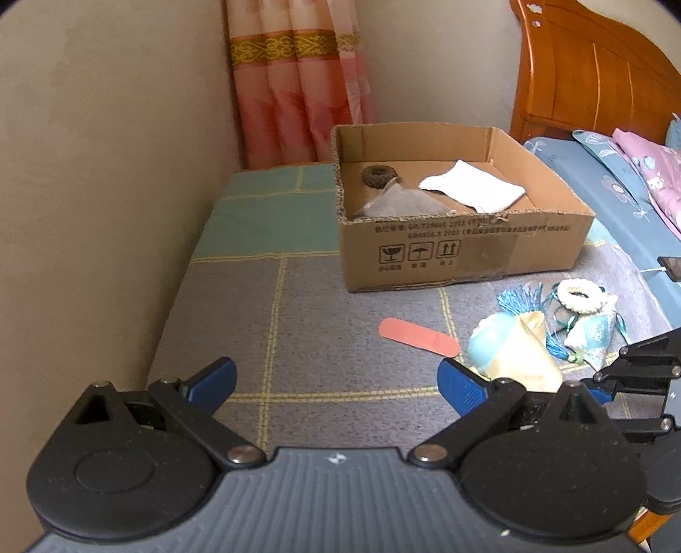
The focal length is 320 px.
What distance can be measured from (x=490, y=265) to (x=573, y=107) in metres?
1.104

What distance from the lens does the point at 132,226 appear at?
0.804ft

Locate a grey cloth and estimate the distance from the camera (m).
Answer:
(400,202), 0.309 m

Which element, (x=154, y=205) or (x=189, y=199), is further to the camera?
(x=189, y=199)

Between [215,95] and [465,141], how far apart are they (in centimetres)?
43.9

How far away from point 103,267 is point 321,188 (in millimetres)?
289

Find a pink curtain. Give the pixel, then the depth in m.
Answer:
(297, 85), 0.585 m

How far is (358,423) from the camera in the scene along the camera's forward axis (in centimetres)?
20.1

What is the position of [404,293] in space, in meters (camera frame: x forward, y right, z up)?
(0.277, 0.060, -0.006)

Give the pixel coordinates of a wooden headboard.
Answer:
(596, 72)

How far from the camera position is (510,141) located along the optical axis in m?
0.364

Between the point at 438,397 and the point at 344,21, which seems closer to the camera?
the point at 438,397

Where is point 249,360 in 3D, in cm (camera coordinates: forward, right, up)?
(24.0, -6.9, -5.9)

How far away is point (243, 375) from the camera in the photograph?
23.0 centimetres

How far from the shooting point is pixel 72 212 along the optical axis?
16.4 cm

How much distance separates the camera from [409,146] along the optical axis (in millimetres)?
422

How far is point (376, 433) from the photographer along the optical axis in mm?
195

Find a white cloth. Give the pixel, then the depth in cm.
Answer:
(473, 184), 36.3 cm

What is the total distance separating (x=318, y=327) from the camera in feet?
0.849

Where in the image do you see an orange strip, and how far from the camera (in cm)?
[419,335], 24.5 cm

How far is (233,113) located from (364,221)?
1.813 feet

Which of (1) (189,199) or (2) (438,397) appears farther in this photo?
(1) (189,199)

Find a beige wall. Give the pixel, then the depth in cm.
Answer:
(106, 169), 20.2 cm
